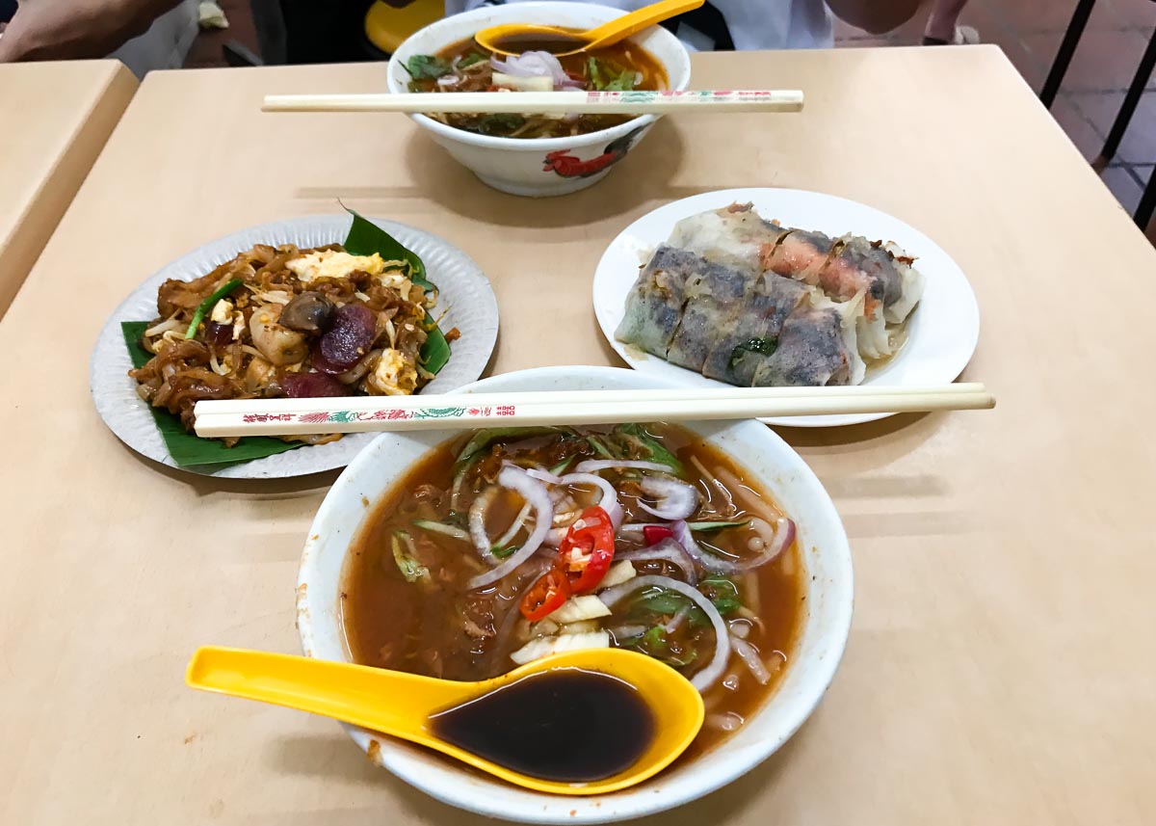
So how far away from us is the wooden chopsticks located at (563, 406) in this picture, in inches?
About 11.8 inches
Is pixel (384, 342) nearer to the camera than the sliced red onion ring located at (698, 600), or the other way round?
The sliced red onion ring located at (698, 600)
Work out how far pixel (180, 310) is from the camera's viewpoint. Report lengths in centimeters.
About 39.7 centimeters
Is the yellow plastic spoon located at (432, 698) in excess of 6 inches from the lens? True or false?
True
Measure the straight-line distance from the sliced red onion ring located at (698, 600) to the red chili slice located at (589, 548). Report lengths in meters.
About 0.035 meters
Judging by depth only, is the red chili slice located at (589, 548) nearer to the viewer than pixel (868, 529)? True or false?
True
